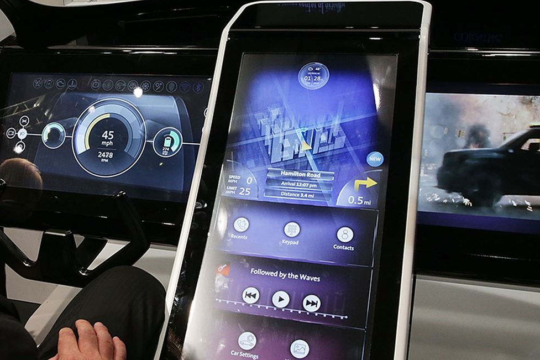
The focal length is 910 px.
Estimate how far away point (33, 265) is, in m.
1.46
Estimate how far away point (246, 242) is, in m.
1.23
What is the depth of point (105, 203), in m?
1.44
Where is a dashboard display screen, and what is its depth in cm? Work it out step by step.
Pixel: (102, 134)
Edges: (0, 134), (200, 132)
Size in pixels = sqrt((200 - 0)^2 + (134 - 132)^2) = 200 px
Real size: about 32.6 cm
Distance = focal length * real size / size in pixels = 910 * 32.6 / 200 = 148.3 cm
